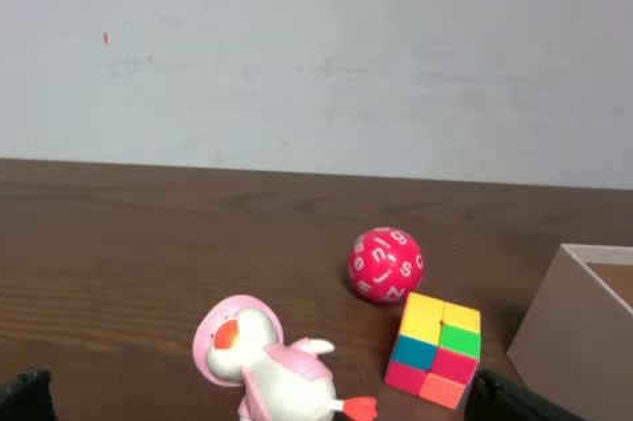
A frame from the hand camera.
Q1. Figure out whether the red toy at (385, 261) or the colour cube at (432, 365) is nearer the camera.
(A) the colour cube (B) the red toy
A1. A

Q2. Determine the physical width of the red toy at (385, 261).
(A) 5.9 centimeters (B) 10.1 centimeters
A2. A

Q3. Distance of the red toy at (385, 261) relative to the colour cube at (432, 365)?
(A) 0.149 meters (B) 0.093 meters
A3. B

